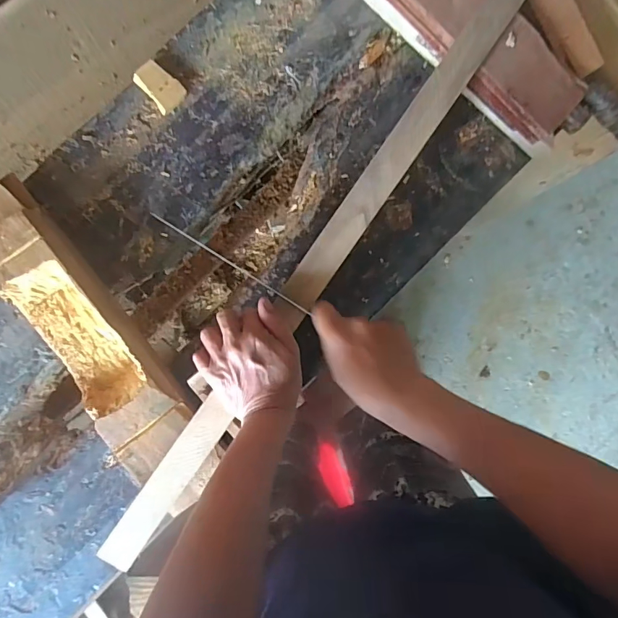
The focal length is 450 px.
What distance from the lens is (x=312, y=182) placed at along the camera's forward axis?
1.808ft

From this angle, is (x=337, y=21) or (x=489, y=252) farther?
(x=489, y=252)

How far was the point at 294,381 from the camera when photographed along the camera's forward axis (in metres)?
0.44

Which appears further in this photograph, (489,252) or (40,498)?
(489,252)

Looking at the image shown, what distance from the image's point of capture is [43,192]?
51.5 centimetres

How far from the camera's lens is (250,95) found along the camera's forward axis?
0.53 metres

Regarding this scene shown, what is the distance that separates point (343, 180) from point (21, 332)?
0.41 m

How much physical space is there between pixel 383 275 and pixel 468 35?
26.4cm

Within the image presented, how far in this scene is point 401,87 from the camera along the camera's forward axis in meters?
0.55

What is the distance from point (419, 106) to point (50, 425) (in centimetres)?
57.2

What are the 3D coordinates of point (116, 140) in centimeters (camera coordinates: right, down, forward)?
(-22.3, -19.4, 51.6)

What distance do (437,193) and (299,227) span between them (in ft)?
0.56

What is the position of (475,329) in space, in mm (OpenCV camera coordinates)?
(468, 58, 1269)

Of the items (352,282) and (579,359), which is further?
(579,359)

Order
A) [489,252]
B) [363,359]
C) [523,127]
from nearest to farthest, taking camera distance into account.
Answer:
[363,359], [523,127], [489,252]

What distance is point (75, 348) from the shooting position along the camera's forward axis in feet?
1.63

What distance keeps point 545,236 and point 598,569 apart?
1.18 metres

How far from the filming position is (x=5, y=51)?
746 mm

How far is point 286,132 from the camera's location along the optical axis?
21.82 inches

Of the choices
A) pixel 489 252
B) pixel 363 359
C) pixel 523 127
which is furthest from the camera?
pixel 489 252

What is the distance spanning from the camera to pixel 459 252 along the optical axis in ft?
4.13

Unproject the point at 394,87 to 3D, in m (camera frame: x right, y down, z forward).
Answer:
(0.102, -0.266, 0.546)

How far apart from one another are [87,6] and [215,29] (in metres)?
0.43
